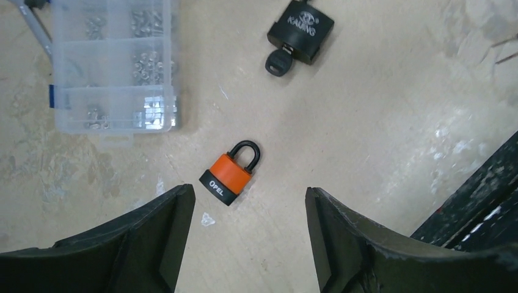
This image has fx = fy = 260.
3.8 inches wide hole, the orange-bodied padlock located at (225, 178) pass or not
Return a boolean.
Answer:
True
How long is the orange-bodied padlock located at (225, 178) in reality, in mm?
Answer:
72 millimeters.
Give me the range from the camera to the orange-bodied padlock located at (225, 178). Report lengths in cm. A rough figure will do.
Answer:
29 centimeters.
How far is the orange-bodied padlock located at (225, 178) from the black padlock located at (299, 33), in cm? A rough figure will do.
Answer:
17 centimeters.
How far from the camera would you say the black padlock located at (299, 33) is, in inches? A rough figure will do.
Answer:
10 inches.
